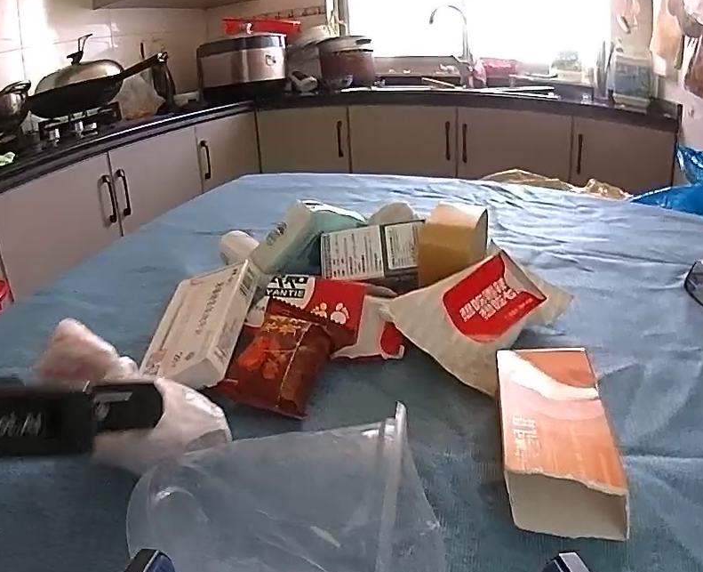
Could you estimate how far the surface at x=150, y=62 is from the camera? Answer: 137.9 centimeters
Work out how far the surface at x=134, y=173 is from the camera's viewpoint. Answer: 139.3 centimeters
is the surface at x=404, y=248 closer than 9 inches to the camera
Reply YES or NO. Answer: NO
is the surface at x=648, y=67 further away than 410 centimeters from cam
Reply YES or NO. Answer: NO
